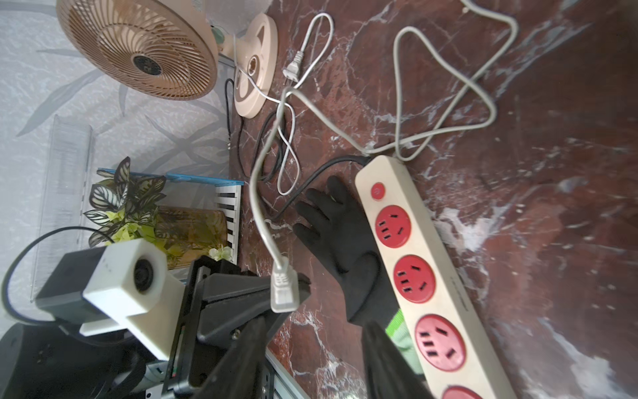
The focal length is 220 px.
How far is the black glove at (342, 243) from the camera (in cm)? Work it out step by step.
True size ~ 18.5 cm
Edges: (309, 189), (389, 321)
Apparent size = sqrt((389 - 309)**2 + (321 - 189)**2) = 154 px
Depth = focal length * true size / apparent size = 220 * 18.5 / 154 = 26.4 cm
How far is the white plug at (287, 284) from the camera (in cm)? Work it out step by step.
True size ~ 1.8 cm
Edges: (270, 284), (298, 284)
Apparent size = 298 - 270 = 28 px
Depth = focal length * true size / apparent size = 220 * 1.8 / 28 = 14.1 cm
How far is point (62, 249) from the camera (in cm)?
49.5
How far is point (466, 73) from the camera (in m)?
0.193
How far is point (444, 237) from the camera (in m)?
0.200
